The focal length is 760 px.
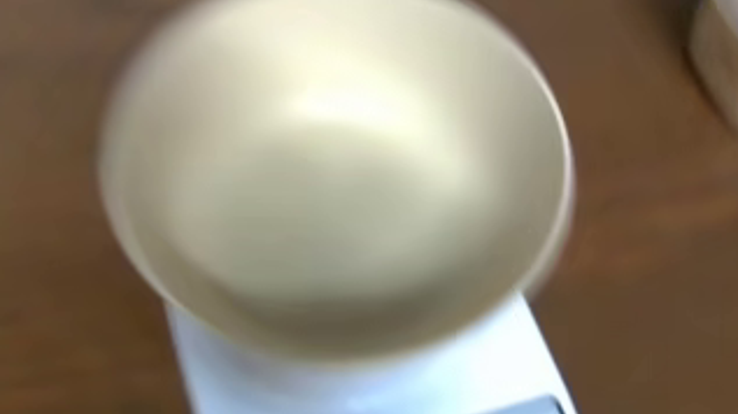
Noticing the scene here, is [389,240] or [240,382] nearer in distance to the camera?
[240,382]

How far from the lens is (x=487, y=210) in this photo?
12.89 inches

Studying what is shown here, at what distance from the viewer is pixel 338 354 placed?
0.24 m

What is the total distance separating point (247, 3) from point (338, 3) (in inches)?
1.48

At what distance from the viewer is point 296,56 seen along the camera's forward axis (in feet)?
1.10

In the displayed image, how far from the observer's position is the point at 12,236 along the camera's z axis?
36.3 centimetres

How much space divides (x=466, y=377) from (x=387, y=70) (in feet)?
0.45

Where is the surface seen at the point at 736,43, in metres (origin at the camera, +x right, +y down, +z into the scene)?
(0.178, -0.079, 0.389)

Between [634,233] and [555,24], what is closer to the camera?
[634,233]

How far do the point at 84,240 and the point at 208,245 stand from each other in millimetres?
86

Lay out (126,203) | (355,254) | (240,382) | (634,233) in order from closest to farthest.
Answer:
(126,203)
(240,382)
(355,254)
(634,233)

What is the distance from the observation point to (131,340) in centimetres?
34.0

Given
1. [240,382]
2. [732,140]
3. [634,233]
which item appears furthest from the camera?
[732,140]

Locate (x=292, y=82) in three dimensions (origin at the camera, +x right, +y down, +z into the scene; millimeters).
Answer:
(-35, -54, 341)

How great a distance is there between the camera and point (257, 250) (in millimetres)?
326

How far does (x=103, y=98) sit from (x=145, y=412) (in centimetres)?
17.8

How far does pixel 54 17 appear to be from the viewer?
43.4 cm

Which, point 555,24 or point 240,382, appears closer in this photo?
point 240,382

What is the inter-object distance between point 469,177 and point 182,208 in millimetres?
125

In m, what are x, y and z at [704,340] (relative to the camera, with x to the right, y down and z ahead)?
(0.156, 0.063, 0.360)

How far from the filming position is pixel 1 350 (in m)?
0.33

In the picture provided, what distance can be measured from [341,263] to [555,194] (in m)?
0.10

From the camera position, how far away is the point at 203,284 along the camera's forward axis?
0.981ft
